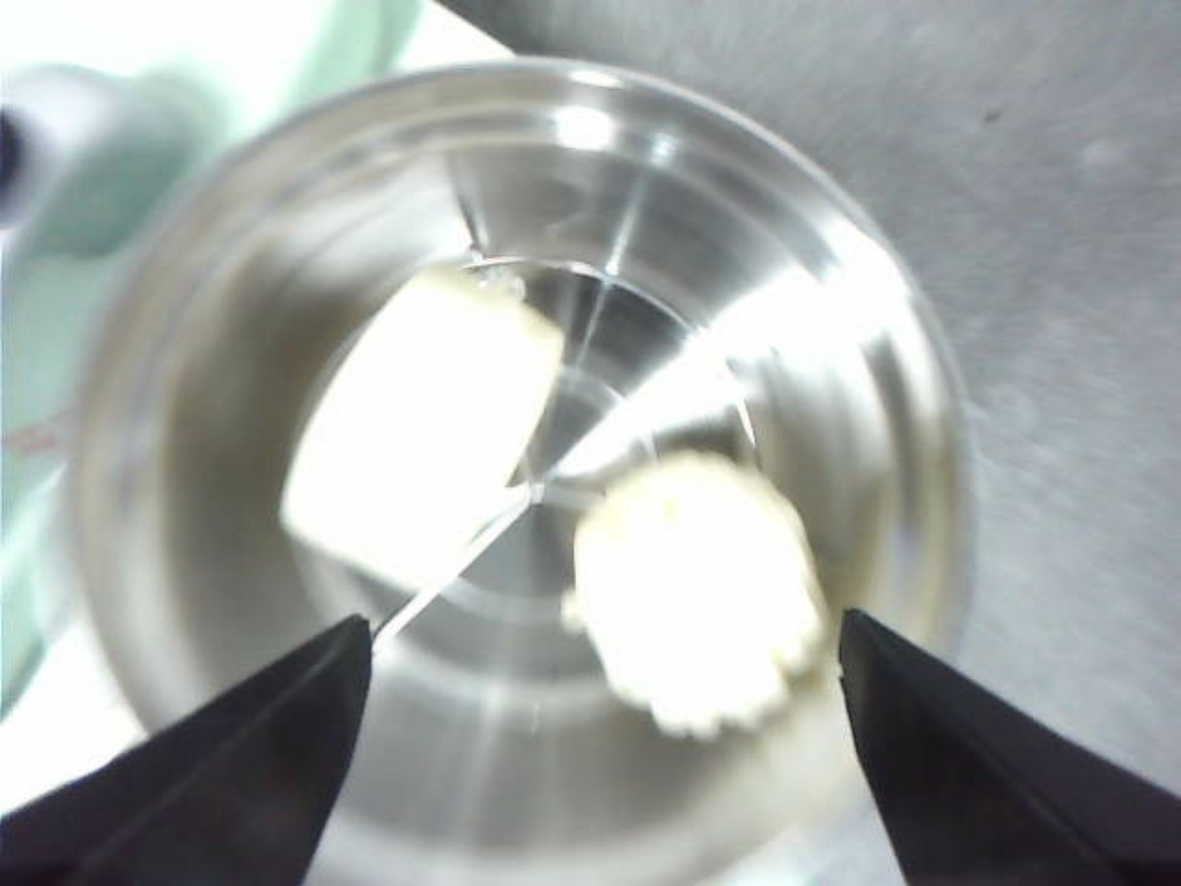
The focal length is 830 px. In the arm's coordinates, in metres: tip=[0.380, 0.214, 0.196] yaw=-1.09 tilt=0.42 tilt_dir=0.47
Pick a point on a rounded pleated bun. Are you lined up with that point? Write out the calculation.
Rounded pleated bun: pixel (703, 593)
Spot straight below the gripper: (606, 593)
Gap right in the image ≈ 0.019 m
Gap up in the image ≈ 0.001 m
Image right, in the arm's axes = (cos(yaw), sin(yaw)) = (cos(-1.09), sin(-1.09)) = (0.462, -0.887)
Image up, in the arm's axes = (-sin(yaw), cos(yaw)) = (0.887, 0.462)
Move = gap right × image right + gap up × image up = 0.019 × (0.462, -0.887) + 0.001 × (0.887, 0.462) = (0.010, -0.016) m
Goal = tip + move = (0.380, 0.214) + (0.010, -0.016) = (0.390, 0.198) m
Distance to move = √(0.010² + (-0.016)²) = 0.019 m
Lined up (within 0.02 m)? 0.019 < 0.02, so yes
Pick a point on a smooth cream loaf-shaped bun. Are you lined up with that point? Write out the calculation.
Smooth cream loaf-shaped bun: pixel (419, 429)
Spot straight below the gripper: (606, 593)
Gap right in the image ≈ -0.035 m
Gap up in the image ≈ 0.032 m
Image right, in the arm's axes = (cos(yaw), sin(yaw)) = (cos(-1.09), sin(-1.09)) = (0.462, -0.887)
Image up, in the arm's axes = (-sin(yaw), cos(yaw)) = (0.887, 0.462)
Move = gap right × image right + gap up × image up = -0.035 × (0.462, -0.887) + 0.032 × (0.887, 0.462) = (0.012, 0.046) m
Goal = tip + move = (0.380, 0.214) + (0.012, 0.046) = (0.392, 0.260) m
Distance to move = √(0.012² + 0.046²) = 0.048 m
Lined up (within 0.02 m)? 0.048 ≥ 0.02, so no
